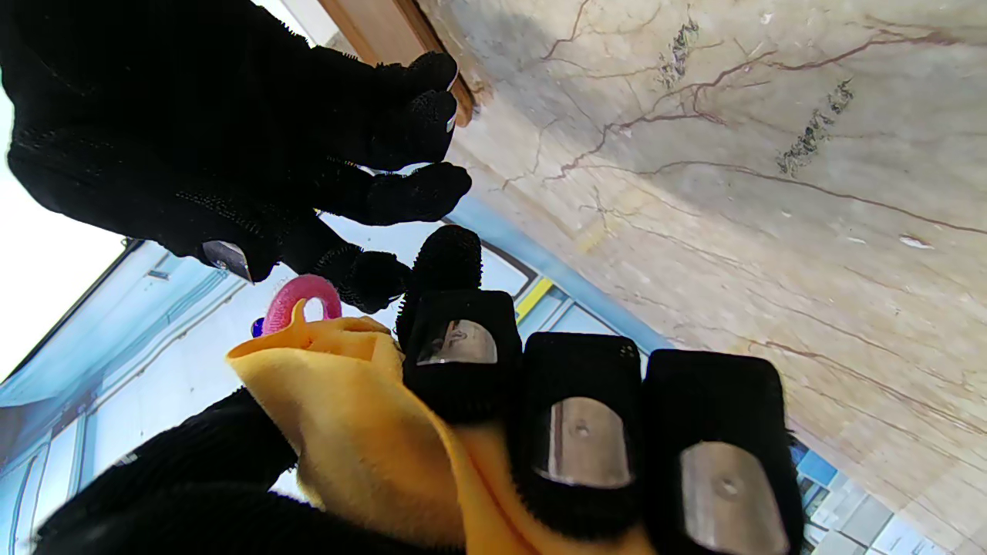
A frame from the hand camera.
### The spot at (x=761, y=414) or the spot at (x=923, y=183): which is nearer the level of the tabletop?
spot at (x=923, y=183)

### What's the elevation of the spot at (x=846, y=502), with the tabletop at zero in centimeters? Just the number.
1.6

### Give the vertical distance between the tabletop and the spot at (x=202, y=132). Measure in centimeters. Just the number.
14.5

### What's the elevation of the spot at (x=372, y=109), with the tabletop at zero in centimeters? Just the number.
9.4

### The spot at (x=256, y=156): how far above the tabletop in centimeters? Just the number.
13.9

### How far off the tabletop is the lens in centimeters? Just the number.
11.9

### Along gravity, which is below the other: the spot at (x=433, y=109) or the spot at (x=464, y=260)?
spot at (x=433, y=109)

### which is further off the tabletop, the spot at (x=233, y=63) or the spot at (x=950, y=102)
spot at (x=233, y=63)

